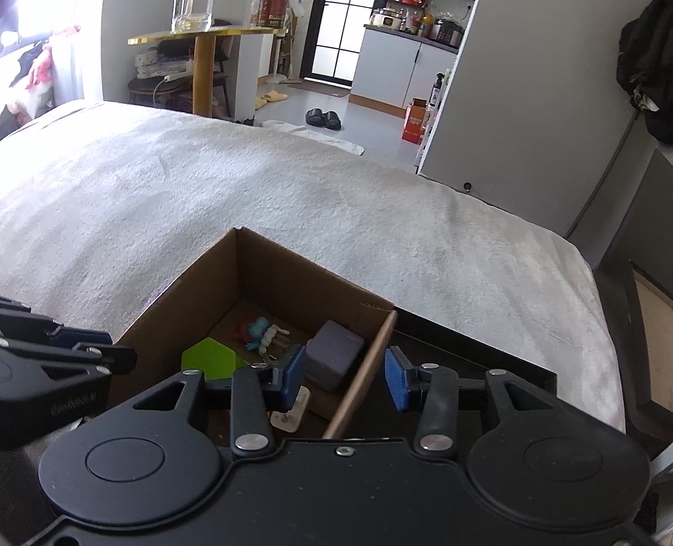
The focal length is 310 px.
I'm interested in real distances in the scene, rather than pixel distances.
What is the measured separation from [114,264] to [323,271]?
11.16 inches

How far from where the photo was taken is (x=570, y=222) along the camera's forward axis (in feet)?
4.549

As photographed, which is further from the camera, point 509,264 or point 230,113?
point 230,113

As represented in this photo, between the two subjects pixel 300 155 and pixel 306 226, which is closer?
pixel 306 226

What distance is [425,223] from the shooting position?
0.520 meters

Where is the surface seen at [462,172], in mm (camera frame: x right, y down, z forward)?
(601, -541, 1468)

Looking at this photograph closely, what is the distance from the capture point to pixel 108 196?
40.8 centimetres

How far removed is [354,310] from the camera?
252 millimetres

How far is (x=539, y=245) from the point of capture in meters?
0.534

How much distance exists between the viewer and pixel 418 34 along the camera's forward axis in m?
2.044

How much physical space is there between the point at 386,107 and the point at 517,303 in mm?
2512

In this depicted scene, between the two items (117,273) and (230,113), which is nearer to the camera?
(117,273)

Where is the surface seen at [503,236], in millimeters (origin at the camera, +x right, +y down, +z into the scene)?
(300, -78, 537)

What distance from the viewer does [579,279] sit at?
1.602 ft

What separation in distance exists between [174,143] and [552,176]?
1.617 metres

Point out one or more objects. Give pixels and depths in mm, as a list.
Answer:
- white fuzzy blanket (210, 177): 496 mm
- grey cube adapter (334, 350): 249 mm
- blue-red figurine (252, 330): 264 mm
- green hexagon (212, 358): 214 mm
- open cardboard box (294, 273): 255 mm
- white charger (293, 421): 205 mm

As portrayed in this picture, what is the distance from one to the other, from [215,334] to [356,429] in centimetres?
15.9

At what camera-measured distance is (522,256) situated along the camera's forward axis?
502 millimetres
